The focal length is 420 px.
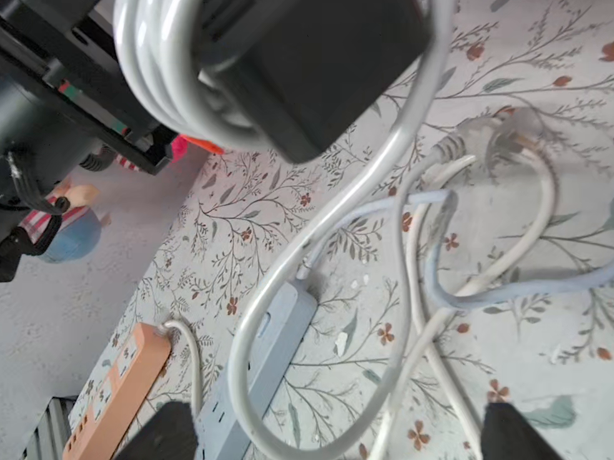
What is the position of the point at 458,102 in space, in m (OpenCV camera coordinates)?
(0.127, -0.099, 0.331)

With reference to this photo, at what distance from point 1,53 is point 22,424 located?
674 millimetres

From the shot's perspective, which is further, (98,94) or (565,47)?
(565,47)

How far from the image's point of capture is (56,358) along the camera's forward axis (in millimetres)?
674

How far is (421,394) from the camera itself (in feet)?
0.884

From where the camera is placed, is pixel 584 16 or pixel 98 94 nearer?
pixel 98 94

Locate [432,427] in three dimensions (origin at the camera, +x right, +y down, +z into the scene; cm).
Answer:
(7.7, 10.9, 25.7)

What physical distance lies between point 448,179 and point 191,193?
1.391 ft

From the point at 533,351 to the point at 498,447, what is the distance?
0.166m

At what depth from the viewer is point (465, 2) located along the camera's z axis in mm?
368

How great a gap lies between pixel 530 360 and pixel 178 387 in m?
0.357

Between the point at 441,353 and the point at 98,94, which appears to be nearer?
the point at 98,94

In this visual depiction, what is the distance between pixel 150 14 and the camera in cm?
9.0

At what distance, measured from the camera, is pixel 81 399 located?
24.36 inches

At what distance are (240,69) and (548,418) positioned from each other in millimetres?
226

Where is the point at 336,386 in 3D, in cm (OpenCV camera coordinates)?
(2.3, 10.6, 32.0)

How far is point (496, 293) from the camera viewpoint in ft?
0.814

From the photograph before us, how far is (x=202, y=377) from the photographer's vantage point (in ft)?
1.449

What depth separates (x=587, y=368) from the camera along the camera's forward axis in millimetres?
210

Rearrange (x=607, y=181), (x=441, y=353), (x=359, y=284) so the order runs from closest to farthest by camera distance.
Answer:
(x=607, y=181), (x=441, y=353), (x=359, y=284)

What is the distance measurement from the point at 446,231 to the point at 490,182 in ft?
0.146

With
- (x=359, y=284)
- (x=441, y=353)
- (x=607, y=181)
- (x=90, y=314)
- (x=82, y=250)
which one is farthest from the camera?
(x=90, y=314)

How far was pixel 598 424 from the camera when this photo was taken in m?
0.200
